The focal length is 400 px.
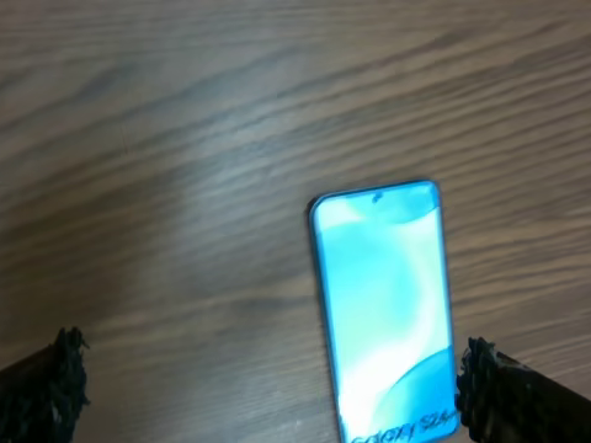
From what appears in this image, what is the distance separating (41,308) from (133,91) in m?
0.112

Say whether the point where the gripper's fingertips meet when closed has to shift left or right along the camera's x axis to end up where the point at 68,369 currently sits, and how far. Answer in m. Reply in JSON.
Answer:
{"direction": "left", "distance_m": 0.046}

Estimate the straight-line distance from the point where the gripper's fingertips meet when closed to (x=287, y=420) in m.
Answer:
0.151

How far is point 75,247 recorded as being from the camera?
18.5 centimetres

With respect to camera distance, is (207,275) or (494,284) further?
(494,284)

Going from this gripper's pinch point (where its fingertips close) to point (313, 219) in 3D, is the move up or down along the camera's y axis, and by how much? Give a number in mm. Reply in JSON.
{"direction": "up", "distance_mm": 35}

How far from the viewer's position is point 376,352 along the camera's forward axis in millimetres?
227

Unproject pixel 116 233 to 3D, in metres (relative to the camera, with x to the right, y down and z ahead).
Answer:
(-0.087, 0.006, 0.189)

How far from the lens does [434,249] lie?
230 millimetres

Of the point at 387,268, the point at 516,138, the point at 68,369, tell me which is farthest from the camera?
the point at 516,138

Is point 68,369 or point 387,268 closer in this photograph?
point 68,369

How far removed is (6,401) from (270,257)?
15.0cm

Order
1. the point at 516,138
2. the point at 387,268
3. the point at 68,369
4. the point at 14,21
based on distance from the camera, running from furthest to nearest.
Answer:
1. the point at 516,138
2. the point at 387,268
3. the point at 14,21
4. the point at 68,369

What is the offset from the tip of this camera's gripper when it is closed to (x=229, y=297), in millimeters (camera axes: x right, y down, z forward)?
(-29, 6, 113)

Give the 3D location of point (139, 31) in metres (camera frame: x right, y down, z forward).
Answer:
(-0.073, -0.090, 0.184)

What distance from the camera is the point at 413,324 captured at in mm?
232

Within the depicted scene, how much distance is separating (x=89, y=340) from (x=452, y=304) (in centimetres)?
20.5

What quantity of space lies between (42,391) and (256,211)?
0.458ft

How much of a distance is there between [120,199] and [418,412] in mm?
206

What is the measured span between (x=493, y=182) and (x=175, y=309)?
0.200 meters

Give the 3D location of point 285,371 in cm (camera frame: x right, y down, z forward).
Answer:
(-0.6, 8.3, 22.1)

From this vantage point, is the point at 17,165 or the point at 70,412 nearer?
the point at 70,412

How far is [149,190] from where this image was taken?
19.2 centimetres

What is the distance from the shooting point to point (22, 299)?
18.0 centimetres

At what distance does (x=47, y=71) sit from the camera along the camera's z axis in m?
0.175

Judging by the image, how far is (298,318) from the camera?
0.220m

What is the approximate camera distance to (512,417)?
0.079m
